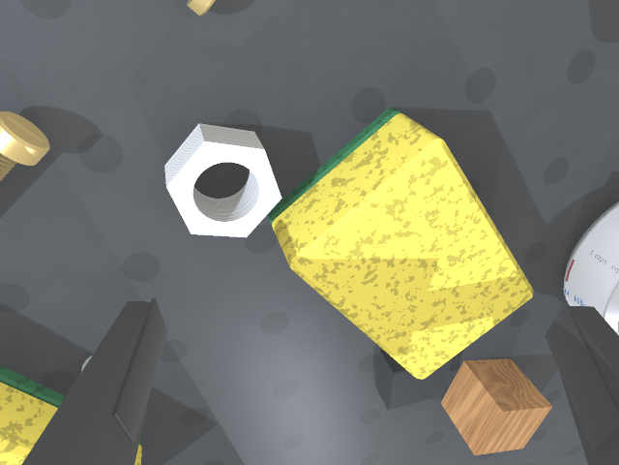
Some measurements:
How far away does the cube @ (494,406) sit from the point where this was shot? About 0.237 metres
What depth would a depth sensor at the camera report for the block @ (404,385)? About 0.227 metres
the spot at pixel (252,342) further from lens than the spot at pixel (451,223)
Return a boolean. True
Tell me the distance between the camera and the sponge @ (401,244). About 0.152 metres
Identify whichever of the spot at pixel (462,100) and the spot at pixel (391,158) lies farther from the camera. The spot at pixel (462,100)
What's the depth of the nut @ (233,207) in this frame? About 0.157 metres
